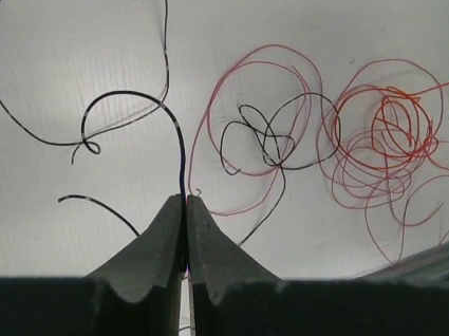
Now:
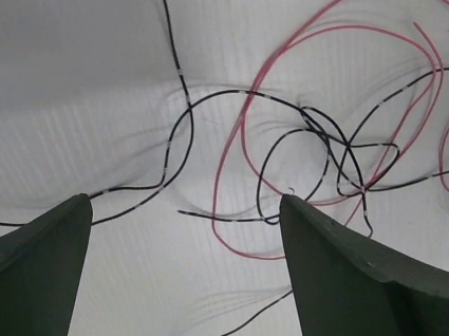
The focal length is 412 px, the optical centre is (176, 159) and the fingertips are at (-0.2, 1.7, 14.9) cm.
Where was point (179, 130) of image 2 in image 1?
[173, 113]
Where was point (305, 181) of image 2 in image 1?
[245, 156]
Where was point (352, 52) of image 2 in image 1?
[264, 77]
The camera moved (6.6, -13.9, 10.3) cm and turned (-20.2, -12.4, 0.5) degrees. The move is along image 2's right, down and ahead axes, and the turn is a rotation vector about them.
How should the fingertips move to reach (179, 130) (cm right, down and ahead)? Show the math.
Same point in image 1: (173, 113)
Lens distortion: small
Corrected for the turn = (173, 113) rotated by (20.2, 12.4, -0.5) degrees = (268, -51)
Disparity in y = -51 - 130 = -181 px
Pixels from centre = -51 - 159 = -210 px
Depth = (focal length * move down - pixels from centre * move ahead) / disparity = (412 * (-13.9) - (-210) * 10.3) / (-181) = (-5726.8 - (-2163)) / (-181) = -3563.8 / (-181) = 19.7 cm
Right of the camera = (x - centre x) * depth / focal length = (179 - 176) * 19.7 / 412 = 0.1 cm
Down from the camera = (y - centre y) * depth / focal length = (130 - 159) * 19.7 / 412 = -1.4 cm
From the fingertips = (right, down, depth) - fingertips = (0.1, -1.4, 19.7) - (-0.2, 1.7, 14.9) = (0.3, -3.1, 4.8) cm
Would closing now pinch that exact spot? no
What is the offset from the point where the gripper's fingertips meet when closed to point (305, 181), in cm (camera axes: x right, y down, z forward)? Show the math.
Same point in image 1: (245, 156)
Lens distortion: small
Corrected for the turn = (245, 156) rotated by (20.2, 12.4, -0.5) degrees = (351, -3)
Disparity in y = -3 - 181 = -184 px
Pixels from centre = -3 - 159 = -162 px
Depth = (focal length * move down - pixels from centre * move ahead) / disparity = (412 * (-13.9) - (-162) * 10.3) / (-184) = (-5726.8 - (-1668.6)) / (-184) = -4058.2 / (-184) = 22.1 cm
Right of the camera = (x - centre x) * depth / focal length = (305 - 176) * 22.1 / 412 = 6.9 cm
Down from the camera = (y - centre y) * depth / focal length = (181 - 159) * 22.1 / 412 = 1.2 cm
From the fingertips = (right, down, depth) - fingertips = (6.9, 1.2, 22.1) - (-0.2, 1.7, 14.9) = (7.1, -0.5, 7.2) cm
Would closing now pinch that exact spot? no
